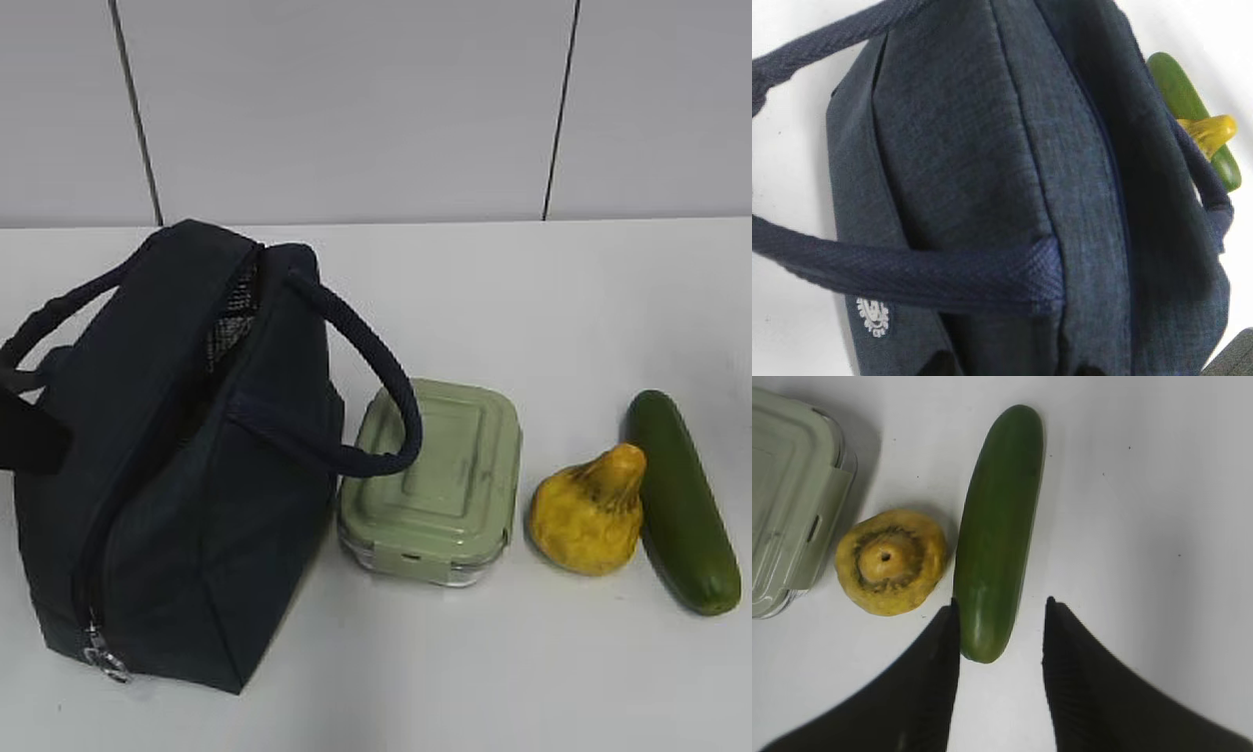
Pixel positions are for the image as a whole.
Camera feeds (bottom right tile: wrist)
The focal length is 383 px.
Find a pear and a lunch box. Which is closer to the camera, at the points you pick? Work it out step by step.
Pear: pixel (891, 560), depth ≈ 21.2 cm
Lunch box: pixel (791, 494), depth ≈ 24.7 cm
Comparison: 21.2 < 24.7
Closer to the camera: pear
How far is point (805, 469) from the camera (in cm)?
24.7
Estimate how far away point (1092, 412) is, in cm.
28.6
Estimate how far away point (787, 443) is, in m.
0.25
